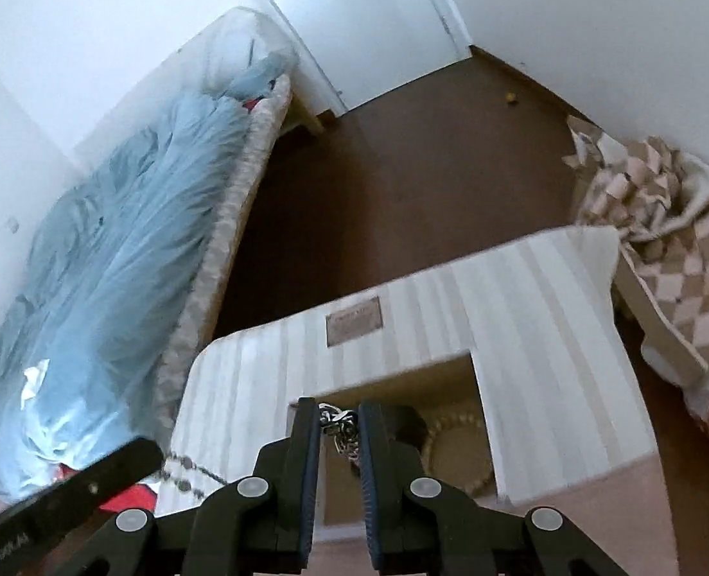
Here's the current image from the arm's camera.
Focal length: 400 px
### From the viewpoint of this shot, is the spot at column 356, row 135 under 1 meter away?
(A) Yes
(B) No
(B)

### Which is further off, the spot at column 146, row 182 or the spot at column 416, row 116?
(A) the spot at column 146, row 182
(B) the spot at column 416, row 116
(B)

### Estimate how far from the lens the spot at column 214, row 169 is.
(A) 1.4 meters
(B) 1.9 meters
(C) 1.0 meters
(C)

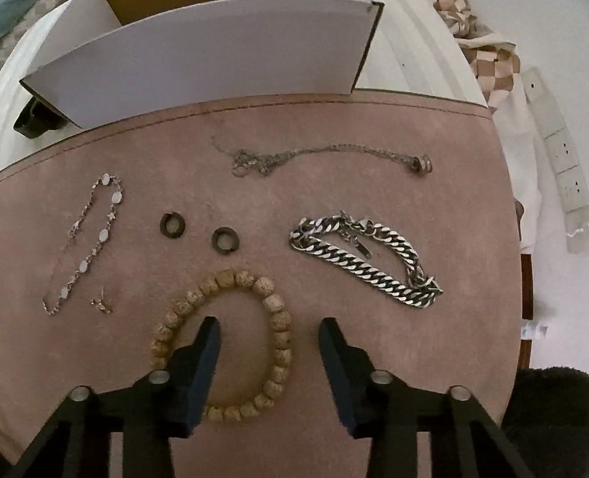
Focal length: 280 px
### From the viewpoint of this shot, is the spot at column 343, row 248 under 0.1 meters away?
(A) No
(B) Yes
(A)

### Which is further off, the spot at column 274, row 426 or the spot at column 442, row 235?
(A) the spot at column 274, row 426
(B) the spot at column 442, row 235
(B)

